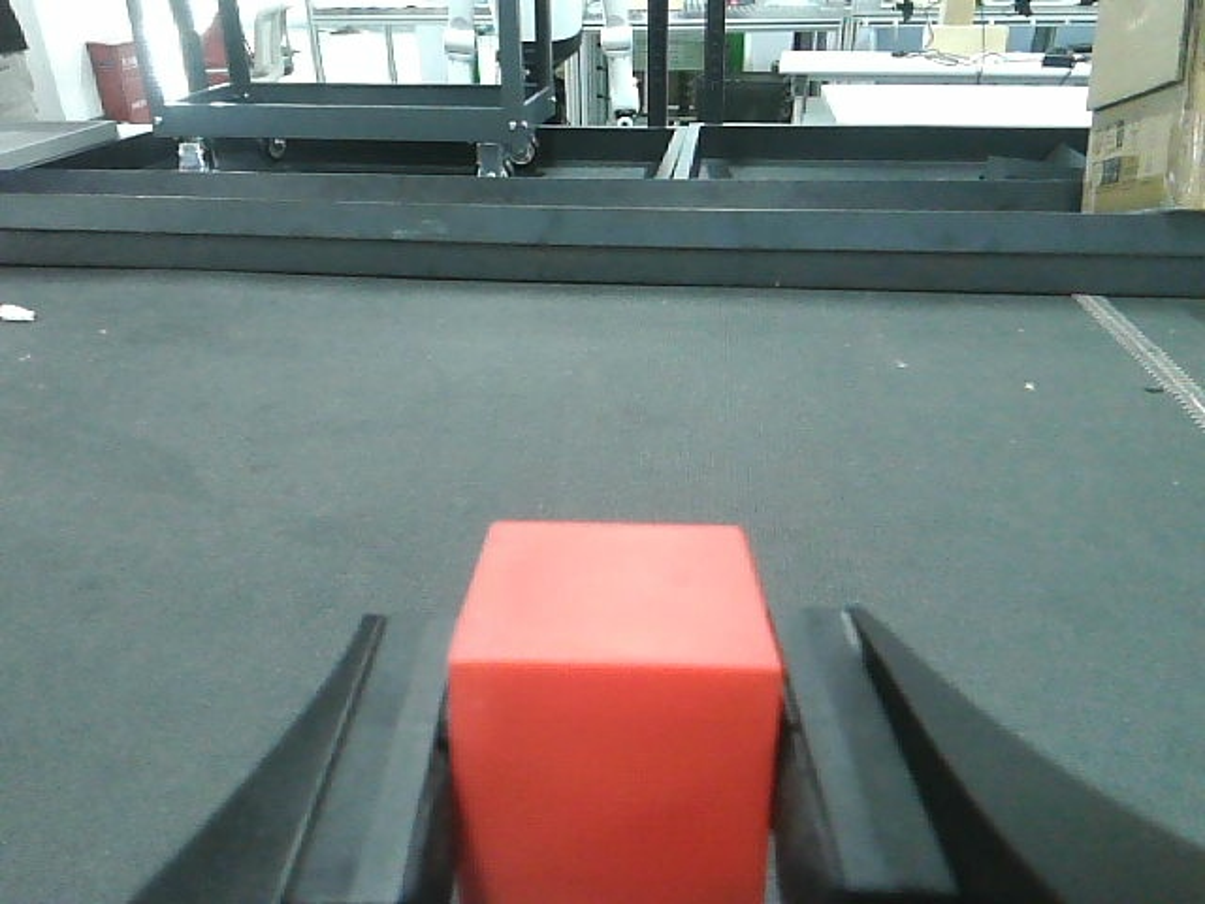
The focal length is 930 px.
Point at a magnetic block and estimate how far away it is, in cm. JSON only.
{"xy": [616, 724], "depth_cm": 9.2}
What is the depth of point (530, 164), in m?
1.716
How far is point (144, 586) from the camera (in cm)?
50.4
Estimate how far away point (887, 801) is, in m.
0.080
